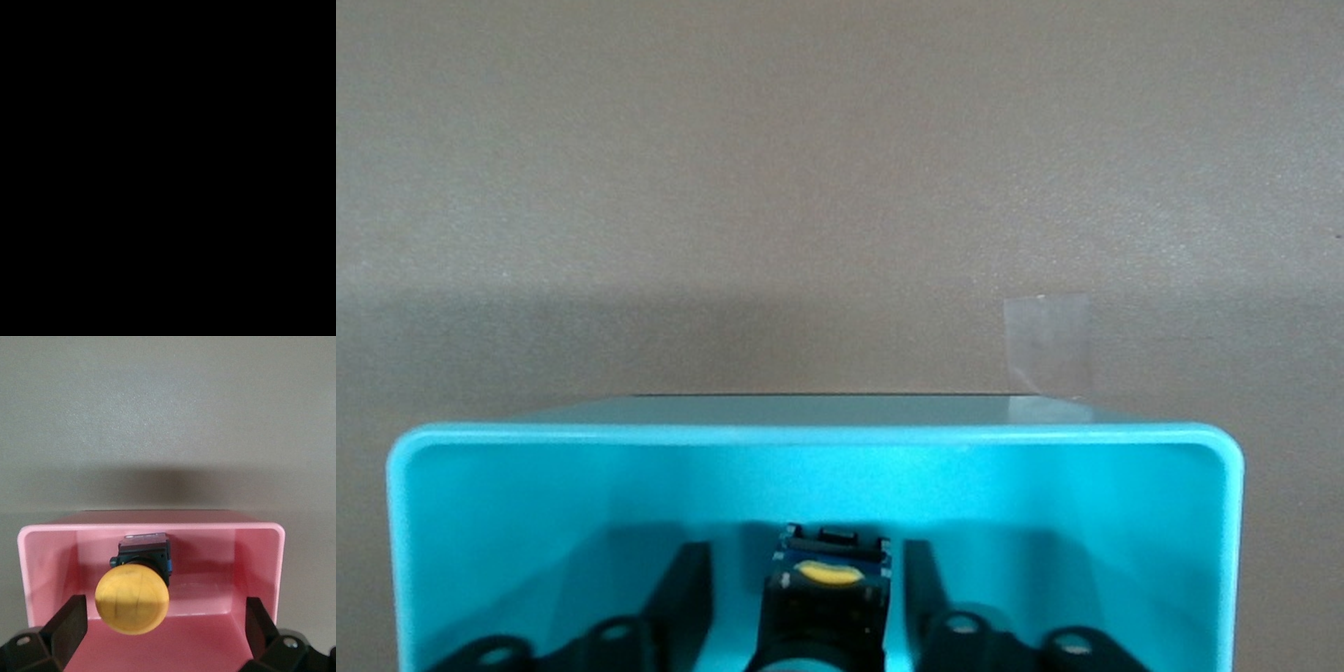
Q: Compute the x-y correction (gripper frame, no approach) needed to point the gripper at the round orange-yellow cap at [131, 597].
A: 1.7 centimetres to the left and 1.7 centimetres up
